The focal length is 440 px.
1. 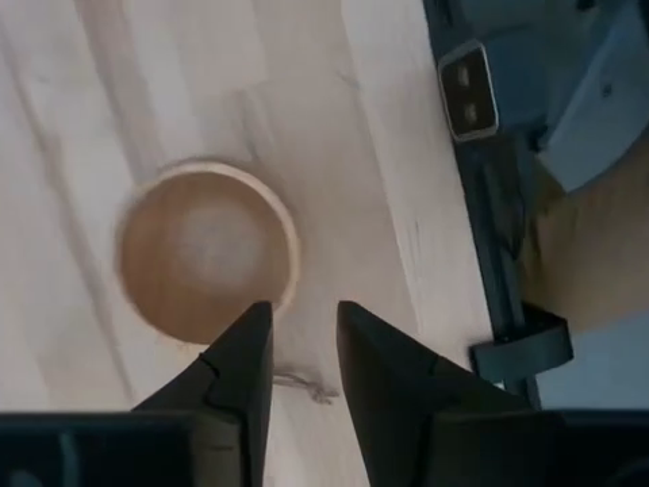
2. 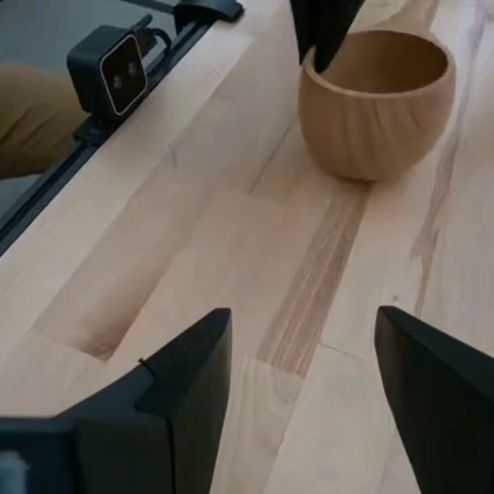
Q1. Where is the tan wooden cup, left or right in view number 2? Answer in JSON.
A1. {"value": "right"}

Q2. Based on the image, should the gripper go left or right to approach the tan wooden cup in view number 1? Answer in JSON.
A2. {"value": "left"}

